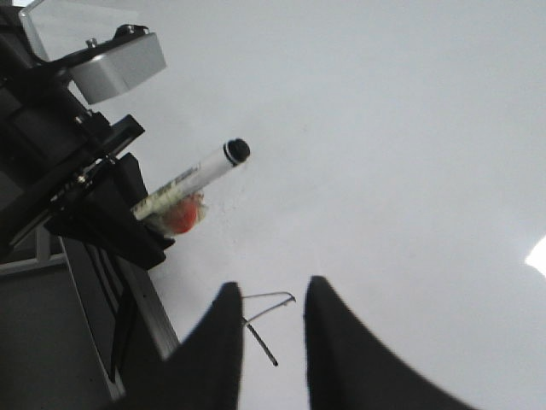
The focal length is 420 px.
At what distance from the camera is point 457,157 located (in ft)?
1.172

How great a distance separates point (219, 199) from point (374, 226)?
164mm

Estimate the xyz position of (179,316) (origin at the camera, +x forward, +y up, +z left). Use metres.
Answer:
(0.388, -0.111, 0.090)

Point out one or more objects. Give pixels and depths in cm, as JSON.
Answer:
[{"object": "marker", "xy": [193, 182], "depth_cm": 26.7}]

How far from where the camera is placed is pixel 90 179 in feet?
0.853

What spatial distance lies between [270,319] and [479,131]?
0.787 ft

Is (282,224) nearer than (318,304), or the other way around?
(318,304)

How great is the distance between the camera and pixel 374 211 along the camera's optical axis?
364 millimetres

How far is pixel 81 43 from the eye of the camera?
26.45 inches

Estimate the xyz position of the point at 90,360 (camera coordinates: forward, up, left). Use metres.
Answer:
(1.162, -0.454, 0.514)

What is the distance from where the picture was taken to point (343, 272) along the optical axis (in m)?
0.352

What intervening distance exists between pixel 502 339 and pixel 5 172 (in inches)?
13.51

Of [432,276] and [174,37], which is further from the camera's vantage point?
[174,37]

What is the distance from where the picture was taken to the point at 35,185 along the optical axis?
0.769 ft

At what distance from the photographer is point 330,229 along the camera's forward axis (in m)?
0.372

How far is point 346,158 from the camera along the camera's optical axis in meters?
0.397

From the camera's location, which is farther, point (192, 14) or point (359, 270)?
point (192, 14)

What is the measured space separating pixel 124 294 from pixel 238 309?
1.743 feet
